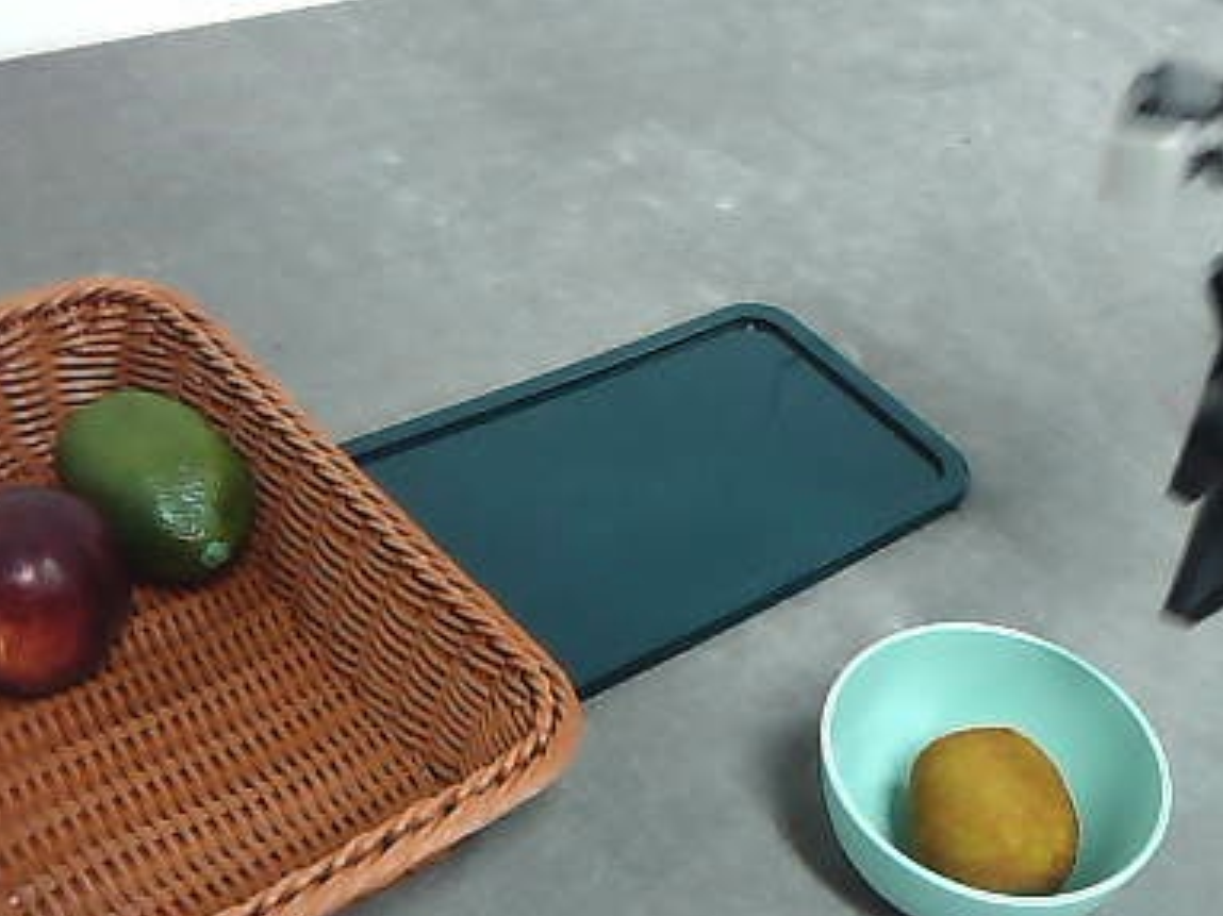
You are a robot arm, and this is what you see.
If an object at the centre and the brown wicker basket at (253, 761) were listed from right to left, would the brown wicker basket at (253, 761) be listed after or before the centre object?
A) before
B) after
B
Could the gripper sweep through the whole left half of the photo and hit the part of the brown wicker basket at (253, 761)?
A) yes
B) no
A
